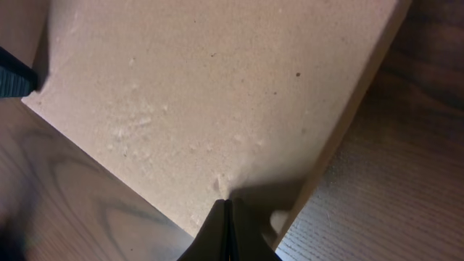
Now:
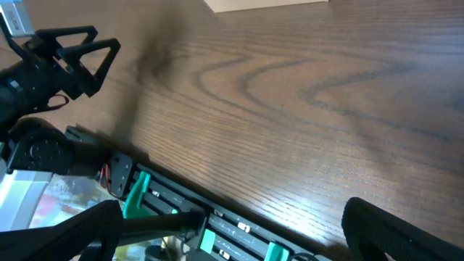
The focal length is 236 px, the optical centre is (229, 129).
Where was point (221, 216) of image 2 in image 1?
out of view
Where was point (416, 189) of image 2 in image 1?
out of view
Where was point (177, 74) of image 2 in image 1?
[78, 190]
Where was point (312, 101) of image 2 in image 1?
out of view
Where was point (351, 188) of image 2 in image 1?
out of view
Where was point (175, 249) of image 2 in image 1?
out of view
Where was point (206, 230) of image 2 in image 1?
out of view
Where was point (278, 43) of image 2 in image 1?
hidden
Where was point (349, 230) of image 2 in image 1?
on the gripper
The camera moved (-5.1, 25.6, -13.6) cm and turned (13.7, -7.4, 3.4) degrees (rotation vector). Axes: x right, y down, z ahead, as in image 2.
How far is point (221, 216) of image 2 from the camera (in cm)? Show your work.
In image 1: out of view, so can't triangulate
Estimated depth: about 29.2 cm
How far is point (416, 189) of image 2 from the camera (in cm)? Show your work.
In image 1: out of view, so can't triangulate
Estimated depth: about 21.2 cm
